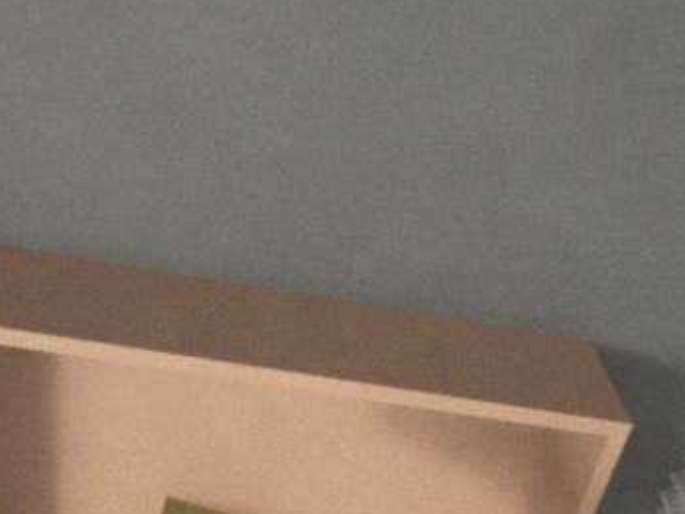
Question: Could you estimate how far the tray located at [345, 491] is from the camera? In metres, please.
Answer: 0.19m.

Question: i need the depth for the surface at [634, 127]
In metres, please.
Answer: 0.16m.

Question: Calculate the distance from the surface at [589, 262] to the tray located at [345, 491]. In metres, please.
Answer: 0.08m.

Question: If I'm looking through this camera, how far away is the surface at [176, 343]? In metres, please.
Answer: 0.15m.

